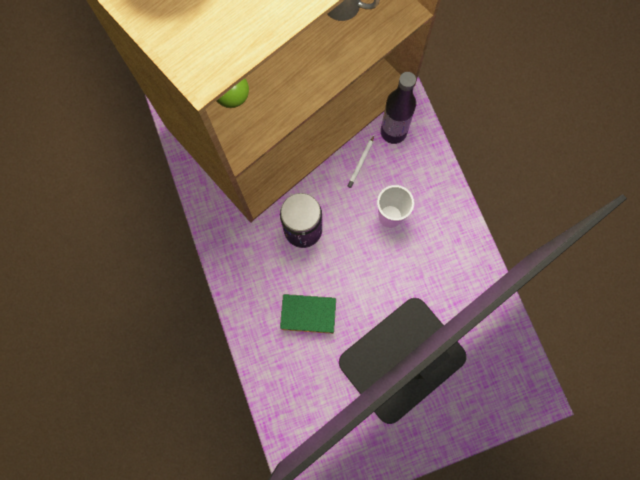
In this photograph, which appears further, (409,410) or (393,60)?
(393,60)

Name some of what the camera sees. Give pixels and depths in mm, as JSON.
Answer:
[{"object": "cup", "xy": [394, 205], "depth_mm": 1260}, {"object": "sponge", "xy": [308, 313], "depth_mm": 1191}]

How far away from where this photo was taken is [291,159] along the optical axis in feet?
4.23

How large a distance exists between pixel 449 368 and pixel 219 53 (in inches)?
29.74

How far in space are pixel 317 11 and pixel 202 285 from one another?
4.726 ft

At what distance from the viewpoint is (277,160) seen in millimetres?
1289

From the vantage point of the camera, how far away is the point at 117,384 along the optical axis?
6.569 ft

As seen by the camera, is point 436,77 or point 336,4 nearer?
point 336,4

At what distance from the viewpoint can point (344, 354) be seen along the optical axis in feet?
3.90

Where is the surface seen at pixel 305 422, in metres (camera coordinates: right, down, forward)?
(-0.029, 0.360, 1.167)

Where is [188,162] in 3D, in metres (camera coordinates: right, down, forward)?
(-0.289, -0.171, 1.300)

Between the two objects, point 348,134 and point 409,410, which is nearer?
point 409,410

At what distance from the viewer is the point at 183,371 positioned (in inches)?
79.14

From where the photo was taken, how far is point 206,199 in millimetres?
1279

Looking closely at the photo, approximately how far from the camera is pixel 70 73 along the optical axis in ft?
7.49

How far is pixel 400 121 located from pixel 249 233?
0.39 m

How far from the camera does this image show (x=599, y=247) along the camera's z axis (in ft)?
6.88

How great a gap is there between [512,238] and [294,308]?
1185mm
